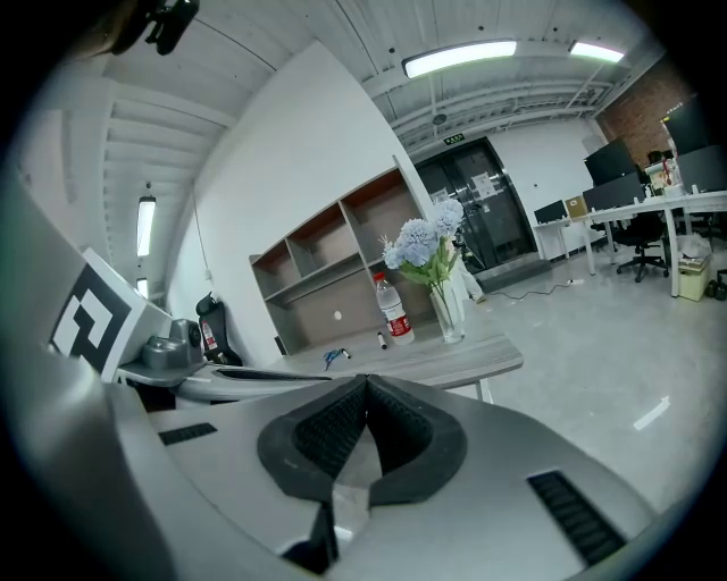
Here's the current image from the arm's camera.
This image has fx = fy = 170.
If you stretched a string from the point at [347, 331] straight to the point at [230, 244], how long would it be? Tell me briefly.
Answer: About 116.6 cm apart.
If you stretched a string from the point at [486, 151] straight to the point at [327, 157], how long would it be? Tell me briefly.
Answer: About 347.0 cm apart.
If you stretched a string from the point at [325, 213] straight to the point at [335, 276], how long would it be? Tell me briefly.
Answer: About 28.9 cm apart.
